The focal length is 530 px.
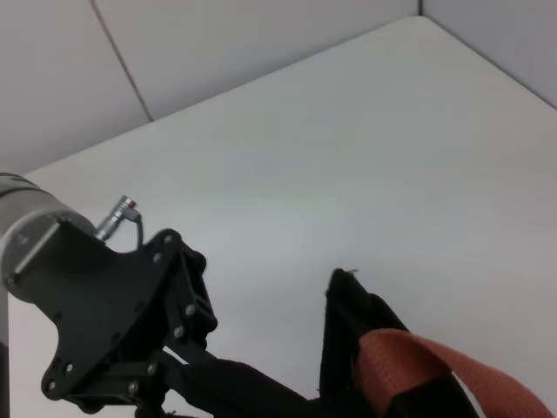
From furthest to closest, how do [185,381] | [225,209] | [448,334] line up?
1. [225,209]
2. [448,334]
3. [185,381]

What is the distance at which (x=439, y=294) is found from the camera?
43.6 cm

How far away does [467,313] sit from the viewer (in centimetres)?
42.0

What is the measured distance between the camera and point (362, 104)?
2.046 ft

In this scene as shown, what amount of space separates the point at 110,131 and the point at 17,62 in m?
0.137

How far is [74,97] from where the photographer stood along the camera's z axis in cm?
65.9

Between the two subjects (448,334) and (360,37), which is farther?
(360,37)

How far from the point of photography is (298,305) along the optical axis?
0.460 meters

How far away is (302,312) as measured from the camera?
45.5 cm

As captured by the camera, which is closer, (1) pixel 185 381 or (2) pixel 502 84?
(1) pixel 185 381

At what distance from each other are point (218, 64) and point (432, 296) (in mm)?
426

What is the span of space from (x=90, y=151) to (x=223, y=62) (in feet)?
0.680

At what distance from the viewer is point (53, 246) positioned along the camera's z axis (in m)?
0.272

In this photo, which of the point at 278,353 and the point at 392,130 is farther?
the point at 392,130

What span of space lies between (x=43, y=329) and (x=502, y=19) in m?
0.562

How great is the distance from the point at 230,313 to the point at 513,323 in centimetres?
23.3

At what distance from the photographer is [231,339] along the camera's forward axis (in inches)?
17.83

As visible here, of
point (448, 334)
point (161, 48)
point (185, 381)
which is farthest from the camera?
point (161, 48)

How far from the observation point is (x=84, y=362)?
0.726 ft

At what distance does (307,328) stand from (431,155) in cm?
22.7

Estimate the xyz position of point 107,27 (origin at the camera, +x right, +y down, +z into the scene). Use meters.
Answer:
(-0.206, -0.213, 0.621)

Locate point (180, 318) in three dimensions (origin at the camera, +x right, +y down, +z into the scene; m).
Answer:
(-0.043, 0.044, 0.217)

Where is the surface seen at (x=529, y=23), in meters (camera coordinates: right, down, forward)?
(0.242, -0.184, 0.526)
